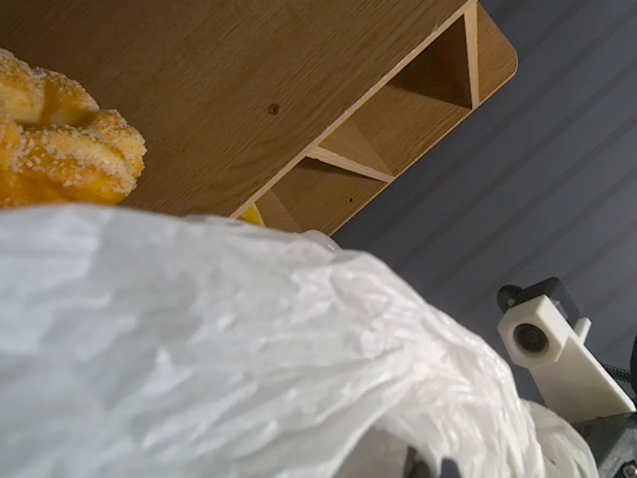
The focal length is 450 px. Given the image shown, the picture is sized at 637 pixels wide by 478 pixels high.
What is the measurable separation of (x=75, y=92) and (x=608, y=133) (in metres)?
0.613

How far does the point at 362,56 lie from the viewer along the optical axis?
12.63 inches

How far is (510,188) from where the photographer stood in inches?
24.67

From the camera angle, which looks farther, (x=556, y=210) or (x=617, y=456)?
(x=556, y=210)

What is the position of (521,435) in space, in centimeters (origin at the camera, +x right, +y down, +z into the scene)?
(5.7, 5.2, 11.9)

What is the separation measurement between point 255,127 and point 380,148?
0.312 m

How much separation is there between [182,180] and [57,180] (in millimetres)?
108

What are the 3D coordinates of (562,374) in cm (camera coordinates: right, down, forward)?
(14.3, 7.6, 24.1)

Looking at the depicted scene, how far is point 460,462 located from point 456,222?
1.935ft

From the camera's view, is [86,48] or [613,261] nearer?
[86,48]

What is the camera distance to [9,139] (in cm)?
25.7

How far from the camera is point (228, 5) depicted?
1.165 ft

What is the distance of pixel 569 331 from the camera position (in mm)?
234

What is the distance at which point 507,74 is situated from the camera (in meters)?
0.562

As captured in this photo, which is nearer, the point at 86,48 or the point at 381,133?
the point at 86,48

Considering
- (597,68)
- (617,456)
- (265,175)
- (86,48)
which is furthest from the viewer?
(597,68)

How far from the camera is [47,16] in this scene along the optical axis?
408mm

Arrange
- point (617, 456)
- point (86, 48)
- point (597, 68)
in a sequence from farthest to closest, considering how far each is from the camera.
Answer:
point (597, 68), point (86, 48), point (617, 456)

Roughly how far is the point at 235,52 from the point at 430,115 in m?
0.327

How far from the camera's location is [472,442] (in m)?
0.108

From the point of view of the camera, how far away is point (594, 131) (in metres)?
0.576

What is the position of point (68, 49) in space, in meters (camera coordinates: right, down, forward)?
(-0.182, -0.137, 0.403)
